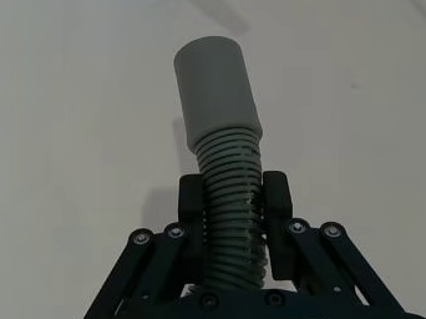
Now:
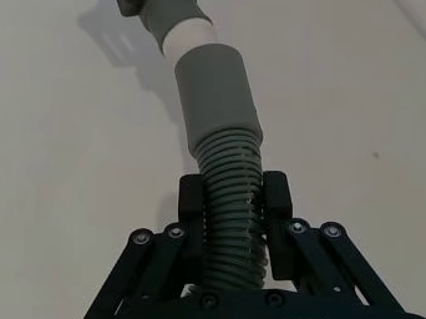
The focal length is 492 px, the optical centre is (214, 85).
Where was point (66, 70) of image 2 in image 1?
[50, 9]
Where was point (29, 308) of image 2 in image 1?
[32, 216]
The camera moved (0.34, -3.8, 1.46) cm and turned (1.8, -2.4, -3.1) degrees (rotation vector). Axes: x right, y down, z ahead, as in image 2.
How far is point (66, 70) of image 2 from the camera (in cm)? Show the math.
Same point in image 1: (50, 9)
Lens distortion: small
With the camera's turn undone = (50, 9) rotated by (-1.8, 2.4, 3.1) degrees = (77, 18)
Shift in y = 18 - 70 = -52 px
Pixels from centre = 18 - 85 = -67 px
Depth = (focal length * move down - pixels from centre * move ahead) / shift = (492 * (-3.8) - (-67) * 1.46) / (-52) = (-1869.6 - (-97.82)) / (-52) = -1771.78 / (-52) = 34.1 cm
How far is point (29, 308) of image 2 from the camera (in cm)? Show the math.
Same point in image 1: (32, 216)
Lens distortion: small
With the camera's turn undone = (32, 216) rotated by (-1.8, 2.4, 3.1) degrees = (46, 221)
Shift in y = 221 - 308 = -87 px
Pixels from centre = 221 - 85 = 136 px
Depth = (focal length * move down - pixels from centre * move ahead) / shift = (492 * (-3.8) - 136 * 1.46) / (-87) = (-1869.6 - 198.56) / (-87) = -2068.16 / (-87) = 23.8 cm
